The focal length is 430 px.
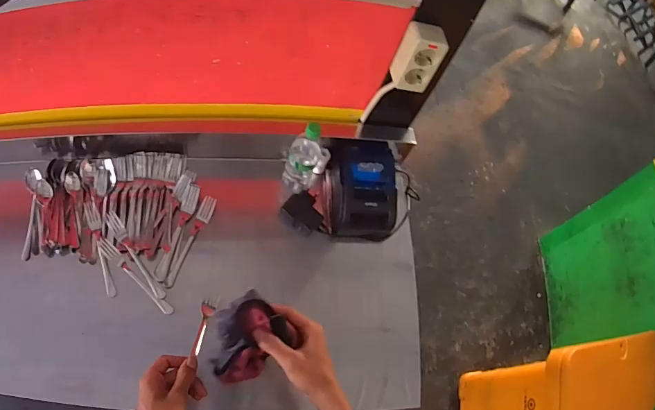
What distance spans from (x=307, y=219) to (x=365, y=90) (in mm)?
255

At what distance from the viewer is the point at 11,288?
60.0cm

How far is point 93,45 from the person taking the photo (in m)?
0.530

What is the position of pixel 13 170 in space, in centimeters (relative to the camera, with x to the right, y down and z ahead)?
(-62.5, -8.6, 69.1)

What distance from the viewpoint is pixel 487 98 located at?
7.523ft

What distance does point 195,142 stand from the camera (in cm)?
84.0

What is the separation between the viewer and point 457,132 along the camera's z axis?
2103mm

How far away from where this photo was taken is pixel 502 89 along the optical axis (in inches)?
93.84

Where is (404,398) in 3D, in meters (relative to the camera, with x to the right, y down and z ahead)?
(0.157, 0.335, 0.705)

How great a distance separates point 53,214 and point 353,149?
567mm

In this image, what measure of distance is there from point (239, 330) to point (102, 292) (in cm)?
31.5

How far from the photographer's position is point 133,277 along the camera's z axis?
662mm

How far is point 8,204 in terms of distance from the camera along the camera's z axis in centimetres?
64.5

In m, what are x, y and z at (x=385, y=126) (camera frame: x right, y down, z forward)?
(0.117, -0.150, 0.813)

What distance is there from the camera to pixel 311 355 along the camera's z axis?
49.4 centimetres
